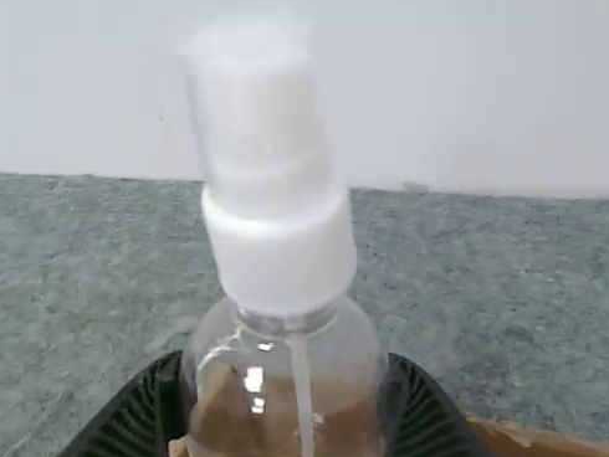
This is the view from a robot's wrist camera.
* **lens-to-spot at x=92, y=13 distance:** 11.9 in
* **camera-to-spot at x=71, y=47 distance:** 12.5 in
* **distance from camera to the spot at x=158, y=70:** 12.6 in
